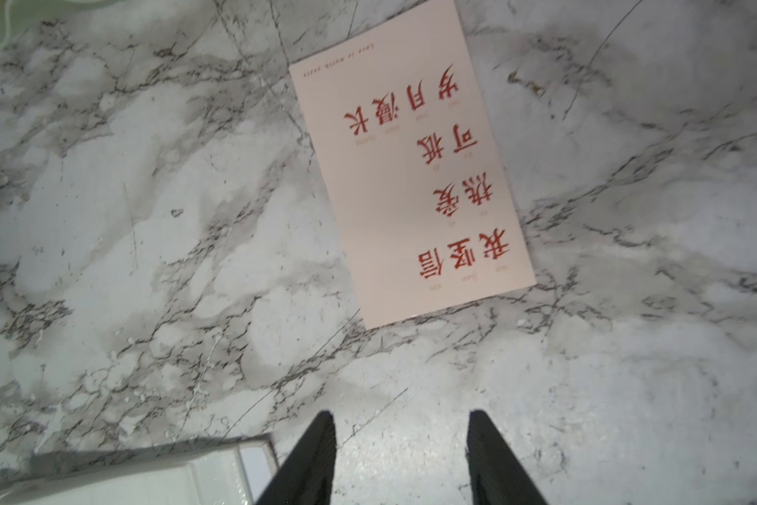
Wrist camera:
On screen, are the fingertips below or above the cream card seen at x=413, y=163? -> The fingertips appear below the cream card seen at x=413, y=163 in the image.
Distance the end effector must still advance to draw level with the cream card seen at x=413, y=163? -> Roughly 0.117 m ahead of the tips.
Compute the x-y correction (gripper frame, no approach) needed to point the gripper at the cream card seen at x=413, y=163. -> Move 0.004 m right and 0.044 m up.
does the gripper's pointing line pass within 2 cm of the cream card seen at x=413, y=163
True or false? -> False.
